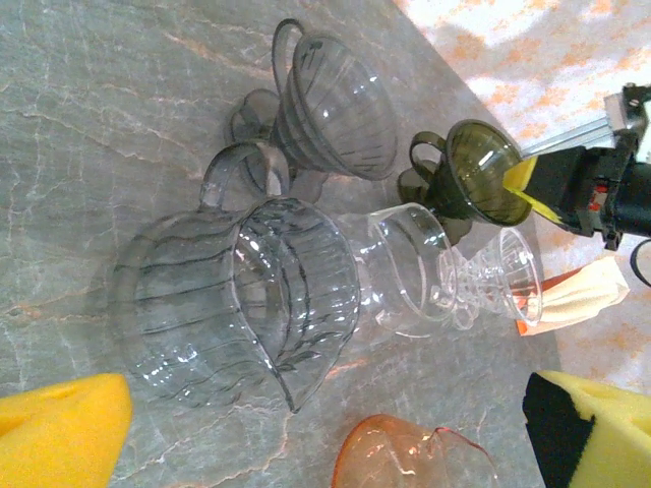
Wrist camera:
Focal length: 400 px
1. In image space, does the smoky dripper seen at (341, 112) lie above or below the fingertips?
above
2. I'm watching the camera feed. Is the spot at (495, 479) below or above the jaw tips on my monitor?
below
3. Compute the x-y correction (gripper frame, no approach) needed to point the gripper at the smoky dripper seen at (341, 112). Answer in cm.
right: 1.1 cm, then up: 3.0 cm
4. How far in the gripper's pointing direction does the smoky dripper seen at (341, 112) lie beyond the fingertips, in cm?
25.0 cm
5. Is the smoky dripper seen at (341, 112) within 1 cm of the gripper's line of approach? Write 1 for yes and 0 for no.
0
